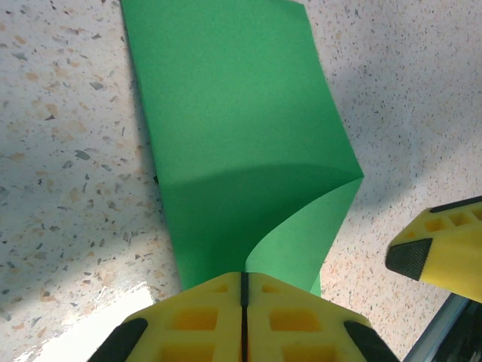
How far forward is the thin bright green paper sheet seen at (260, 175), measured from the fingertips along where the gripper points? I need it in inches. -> 2.2 inches
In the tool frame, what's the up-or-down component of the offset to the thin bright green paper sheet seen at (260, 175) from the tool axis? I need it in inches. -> 0.5 inches up
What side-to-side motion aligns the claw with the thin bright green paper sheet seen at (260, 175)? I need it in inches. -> 0.3 inches right
